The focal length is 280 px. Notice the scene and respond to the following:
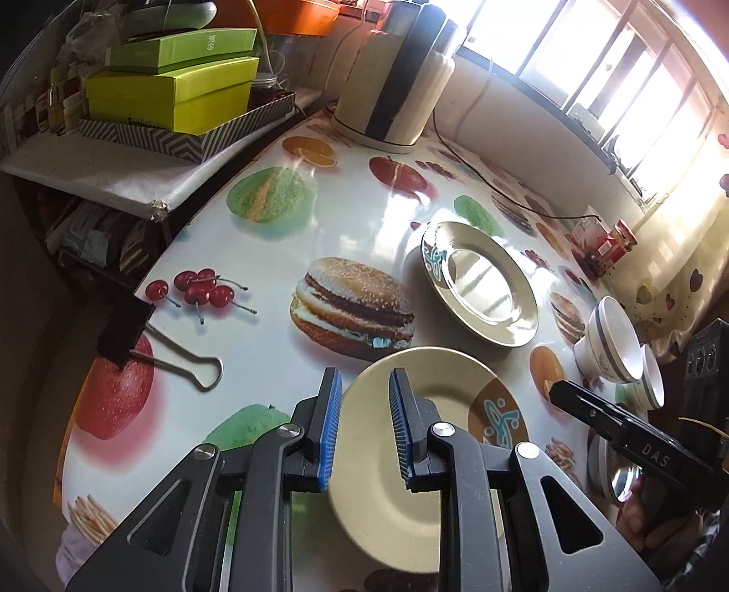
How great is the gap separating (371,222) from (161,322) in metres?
0.205

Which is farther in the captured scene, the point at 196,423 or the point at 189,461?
the point at 196,423

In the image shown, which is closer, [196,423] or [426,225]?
[196,423]

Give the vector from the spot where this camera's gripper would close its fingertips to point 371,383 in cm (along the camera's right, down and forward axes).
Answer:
(0.5, 1.3, 3.4)

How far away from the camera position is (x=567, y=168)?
0.494 meters

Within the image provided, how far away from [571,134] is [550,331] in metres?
0.532

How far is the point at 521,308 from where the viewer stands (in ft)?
0.853

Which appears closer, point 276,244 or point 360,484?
point 360,484

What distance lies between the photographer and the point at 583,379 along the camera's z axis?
10.30 inches

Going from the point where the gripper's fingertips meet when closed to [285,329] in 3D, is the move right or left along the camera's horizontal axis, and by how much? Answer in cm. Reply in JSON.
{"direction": "left", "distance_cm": 5.1}

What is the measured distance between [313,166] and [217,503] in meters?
0.319

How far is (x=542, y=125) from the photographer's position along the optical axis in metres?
0.440

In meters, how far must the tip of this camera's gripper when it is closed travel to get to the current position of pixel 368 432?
0.048

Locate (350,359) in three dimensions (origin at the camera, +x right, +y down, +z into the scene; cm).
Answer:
(-0.8, 3.7, 18.6)

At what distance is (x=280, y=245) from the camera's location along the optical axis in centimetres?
21.7

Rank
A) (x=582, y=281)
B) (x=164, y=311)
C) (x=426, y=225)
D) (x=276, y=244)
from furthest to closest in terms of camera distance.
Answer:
(x=582, y=281) → (x=426, y=225) → (x=276, y=244) → (x=164, y=311)

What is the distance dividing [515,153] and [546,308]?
1.453 ft

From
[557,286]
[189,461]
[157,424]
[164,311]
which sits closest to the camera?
[189,461]

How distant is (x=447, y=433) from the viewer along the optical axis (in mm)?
75

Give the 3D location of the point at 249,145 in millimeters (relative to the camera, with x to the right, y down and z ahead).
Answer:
(-155, -221, 318)

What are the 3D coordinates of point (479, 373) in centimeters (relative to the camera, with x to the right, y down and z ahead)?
(8.6, 5.0, 18.8)

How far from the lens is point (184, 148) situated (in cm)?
22.7

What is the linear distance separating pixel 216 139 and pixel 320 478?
1.083 ft

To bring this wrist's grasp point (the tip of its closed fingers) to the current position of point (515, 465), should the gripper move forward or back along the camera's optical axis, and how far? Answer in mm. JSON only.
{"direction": "back", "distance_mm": 72}

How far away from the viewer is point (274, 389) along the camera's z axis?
159 millimetres

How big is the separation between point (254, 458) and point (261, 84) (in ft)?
1.493

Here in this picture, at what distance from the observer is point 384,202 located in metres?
0.293
